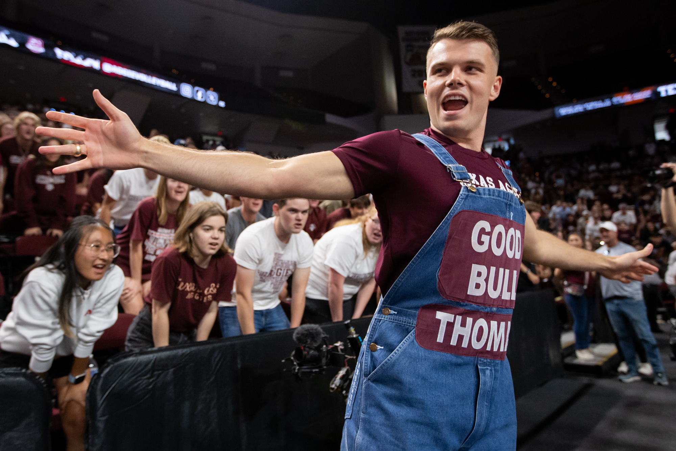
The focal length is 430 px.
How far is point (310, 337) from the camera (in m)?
2.230
